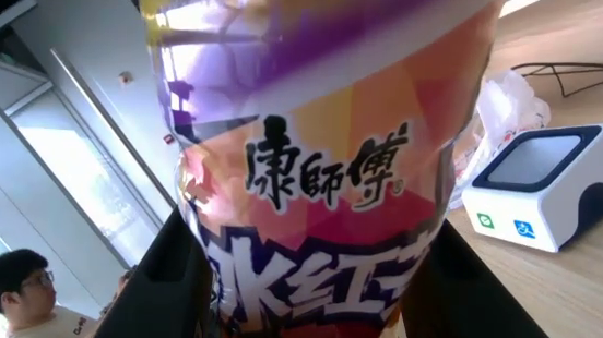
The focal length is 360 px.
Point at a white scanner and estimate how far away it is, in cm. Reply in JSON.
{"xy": [548, 198], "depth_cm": 31.0}
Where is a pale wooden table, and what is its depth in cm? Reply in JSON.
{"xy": [592, 286], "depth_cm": 27.9}
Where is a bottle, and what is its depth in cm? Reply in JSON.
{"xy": [330, 155], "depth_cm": 5.8}
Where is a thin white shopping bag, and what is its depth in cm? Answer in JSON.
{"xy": [499, 100], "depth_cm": 51.1}
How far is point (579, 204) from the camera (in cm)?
31.7
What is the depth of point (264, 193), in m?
0.062
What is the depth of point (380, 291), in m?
0.076
